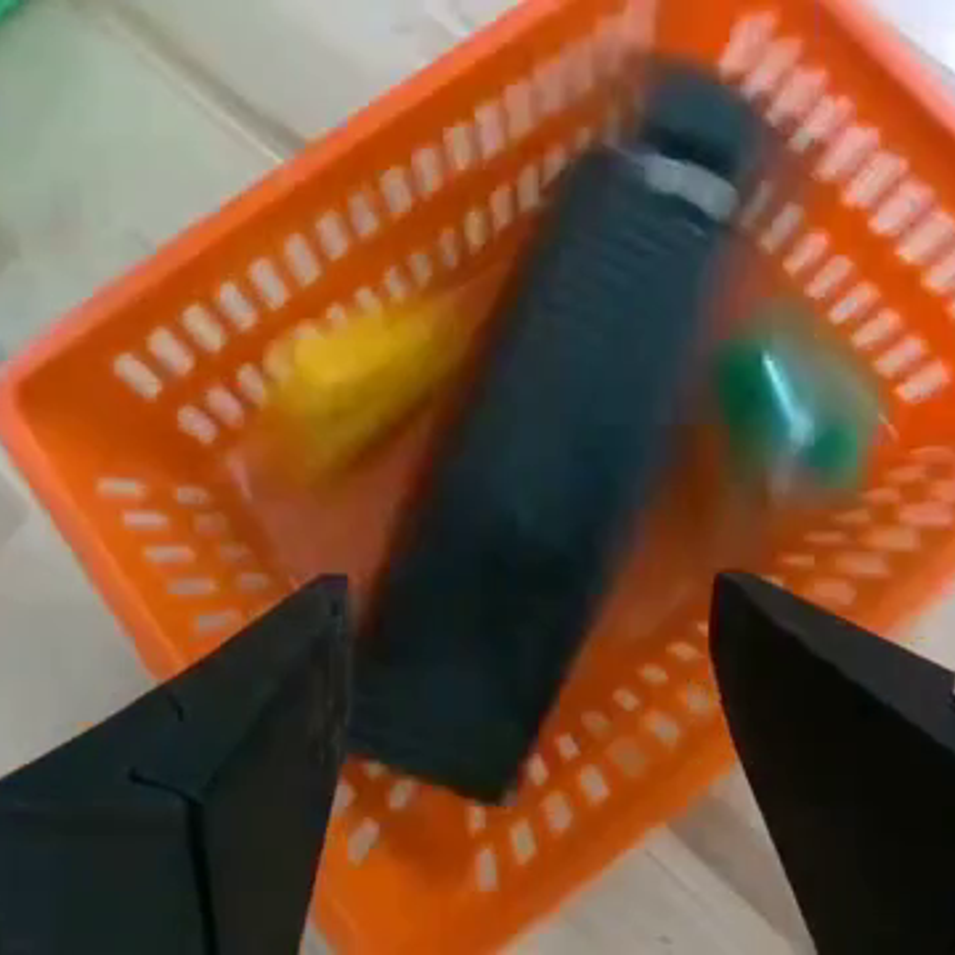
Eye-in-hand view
**Forward distance along the approach axis, fingertips to the black stapler seen at 539,478 (inches)?**
1.8

